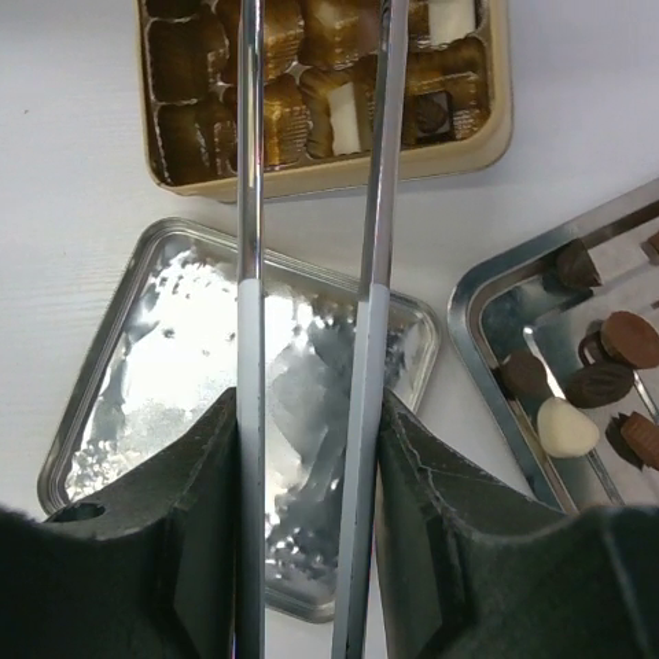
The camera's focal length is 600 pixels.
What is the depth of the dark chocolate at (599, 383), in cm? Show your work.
Actual span ≈ 3.5 cm
Opposite edges: (566, 392), (631, 376)
Span in the image = √((631 − 566)² + (392 − 376)²) = 67 px
Distance = focal length × actual span / span in the image = 600 × 3.5 / 67 = 31.3 cm
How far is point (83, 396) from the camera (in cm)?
34.2
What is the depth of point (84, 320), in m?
0.352
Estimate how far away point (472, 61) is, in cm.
30.2
